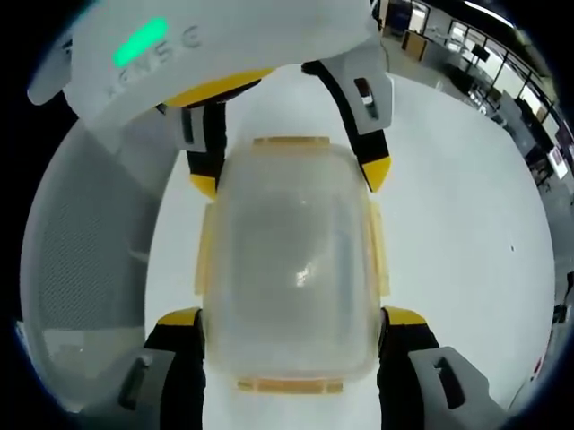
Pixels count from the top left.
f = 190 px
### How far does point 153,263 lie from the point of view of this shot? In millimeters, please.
I'd say 178 mm.

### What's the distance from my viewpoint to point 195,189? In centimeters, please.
About 21.3 cm from the camera.

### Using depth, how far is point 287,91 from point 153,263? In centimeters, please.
approx 34.5 cm

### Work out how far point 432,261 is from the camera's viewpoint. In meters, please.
About 0.170 m from the camera.

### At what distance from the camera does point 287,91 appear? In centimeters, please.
Around 28.9 cm.

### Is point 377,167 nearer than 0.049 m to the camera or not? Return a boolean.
False

